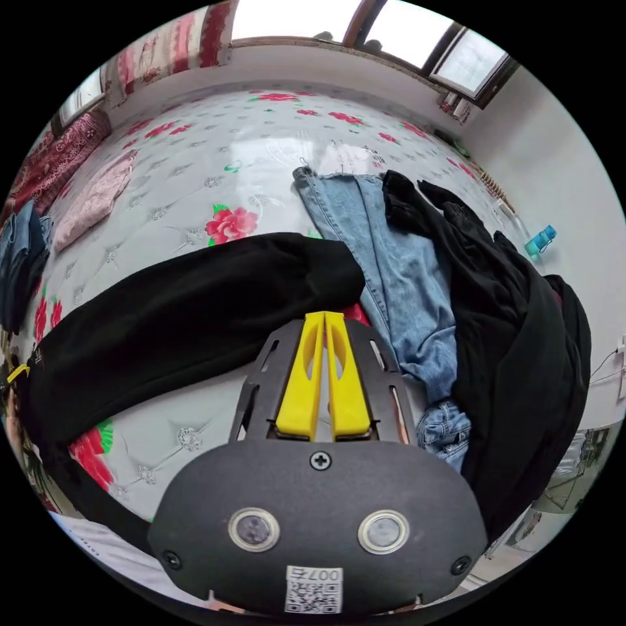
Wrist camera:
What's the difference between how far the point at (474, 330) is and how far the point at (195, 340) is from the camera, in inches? The point at (474, 330) is farther by 1.3 inches.
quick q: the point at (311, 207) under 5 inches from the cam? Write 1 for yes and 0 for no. 0
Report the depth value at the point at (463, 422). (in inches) Somewhere near 7.1 inches.
